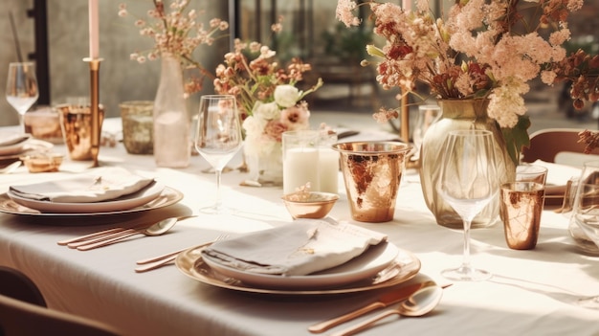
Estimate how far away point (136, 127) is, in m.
2.36
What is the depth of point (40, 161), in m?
2.11
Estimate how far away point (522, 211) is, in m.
1.32
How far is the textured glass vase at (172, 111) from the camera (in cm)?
216.8
